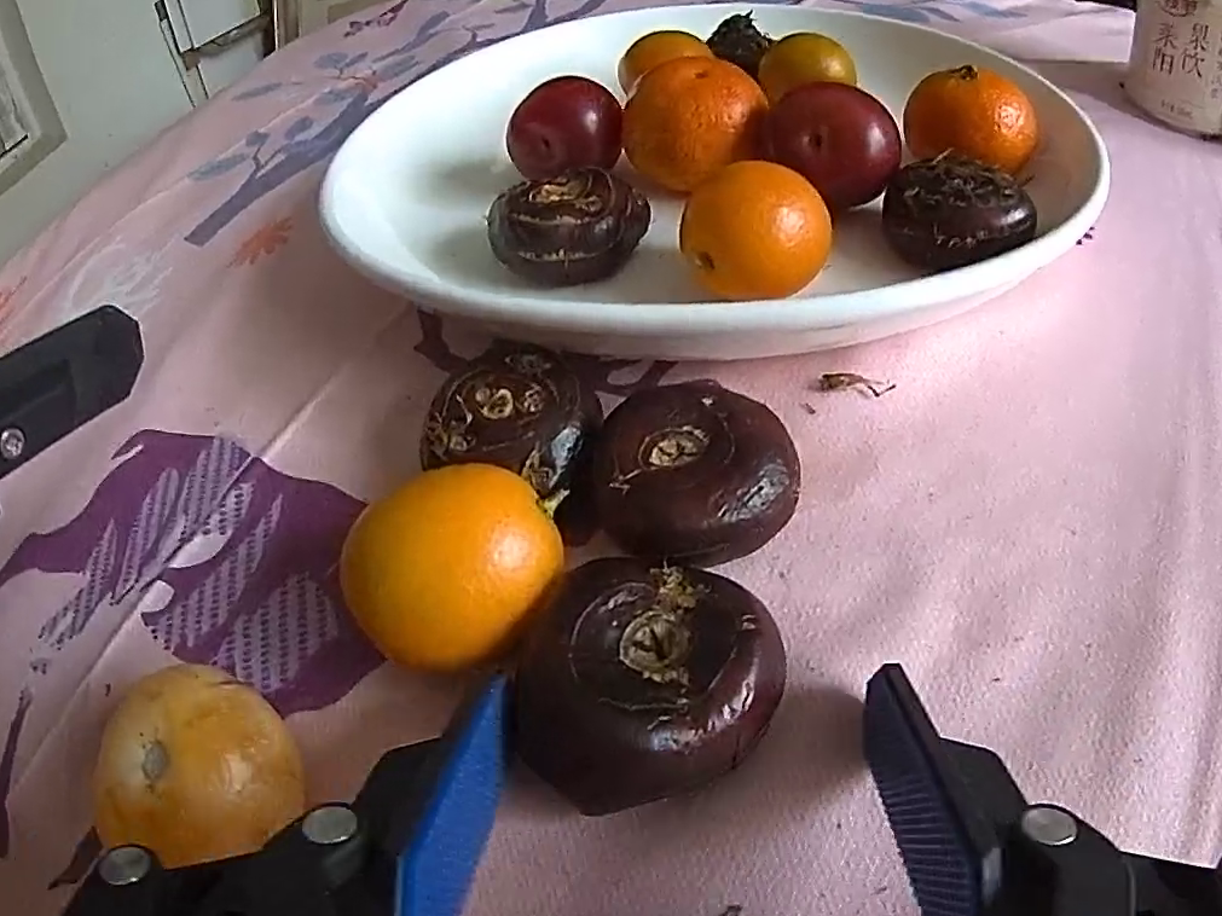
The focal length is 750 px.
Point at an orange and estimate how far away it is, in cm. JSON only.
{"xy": [451, 564], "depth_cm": 11.8}
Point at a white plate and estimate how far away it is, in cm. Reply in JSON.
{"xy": [1075, 201], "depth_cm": 17.3}
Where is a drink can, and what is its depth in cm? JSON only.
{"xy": [1192, 45], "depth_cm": 24.3}
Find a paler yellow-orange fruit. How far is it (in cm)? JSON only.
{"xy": [197, 766], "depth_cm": 9.4}
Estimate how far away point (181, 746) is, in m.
0.096
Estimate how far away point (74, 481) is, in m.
0.180
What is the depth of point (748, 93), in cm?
19.9
